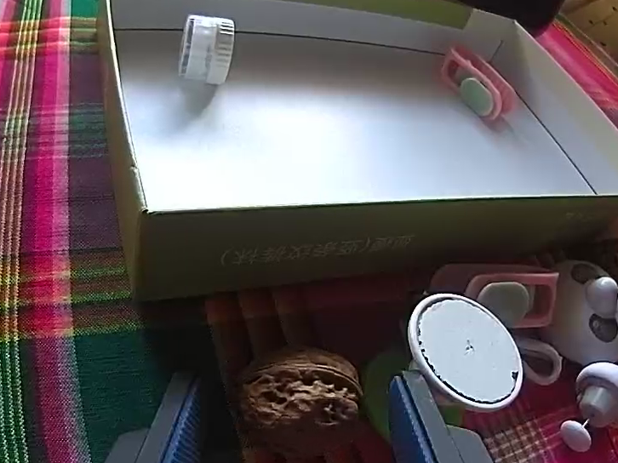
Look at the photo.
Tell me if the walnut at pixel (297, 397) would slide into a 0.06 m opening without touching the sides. yep
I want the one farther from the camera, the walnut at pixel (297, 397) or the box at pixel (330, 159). the box
